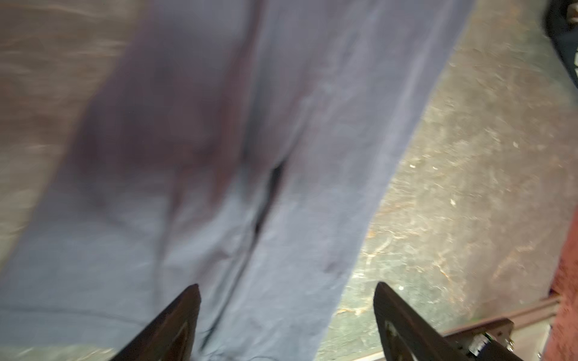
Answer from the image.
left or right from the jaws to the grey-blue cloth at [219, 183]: left
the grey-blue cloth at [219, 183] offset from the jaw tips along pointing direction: 0.082 meters
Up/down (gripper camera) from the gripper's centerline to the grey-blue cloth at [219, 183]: up
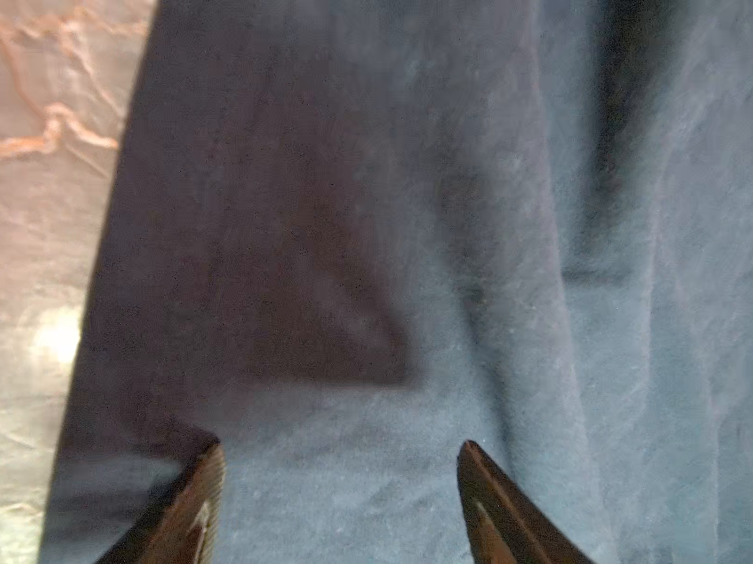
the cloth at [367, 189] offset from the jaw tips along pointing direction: 0.029 meters
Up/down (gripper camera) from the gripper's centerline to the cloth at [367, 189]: up
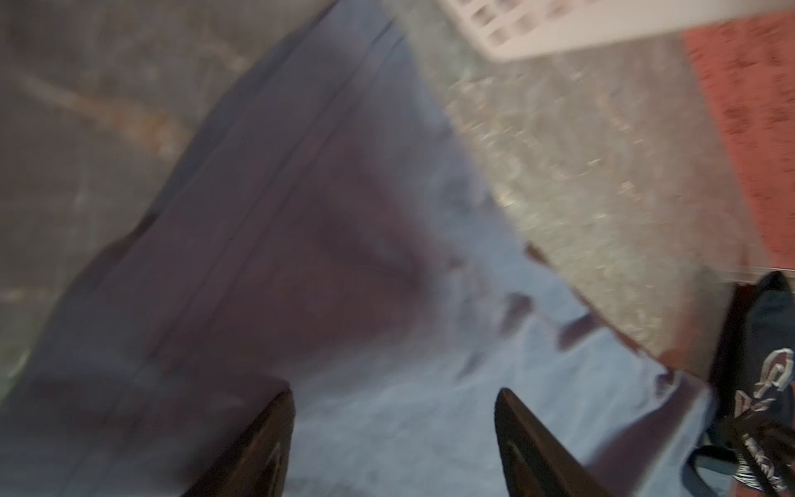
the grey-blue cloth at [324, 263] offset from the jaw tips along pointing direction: 0.032 meters
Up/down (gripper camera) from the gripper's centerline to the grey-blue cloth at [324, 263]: up
